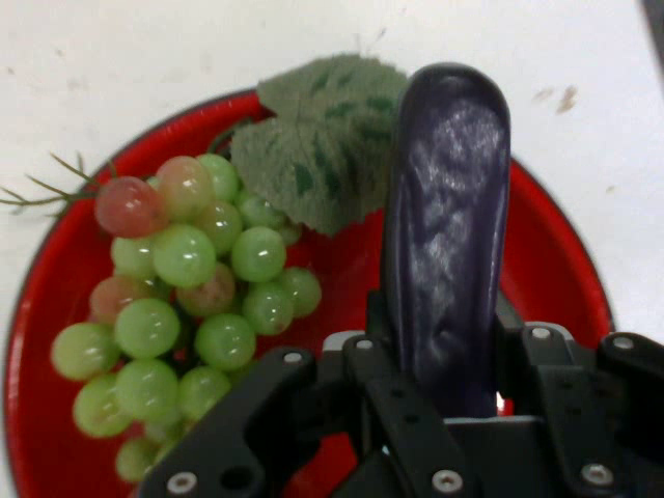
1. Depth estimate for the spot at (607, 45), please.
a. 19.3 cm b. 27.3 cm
b.
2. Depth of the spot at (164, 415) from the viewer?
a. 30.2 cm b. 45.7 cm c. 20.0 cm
c.
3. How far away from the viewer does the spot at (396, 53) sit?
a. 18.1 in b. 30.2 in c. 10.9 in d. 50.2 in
c.
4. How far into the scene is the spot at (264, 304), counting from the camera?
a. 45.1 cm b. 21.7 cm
b.
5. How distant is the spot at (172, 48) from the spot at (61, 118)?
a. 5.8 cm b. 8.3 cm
a.
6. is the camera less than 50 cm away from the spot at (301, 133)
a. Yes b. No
a.
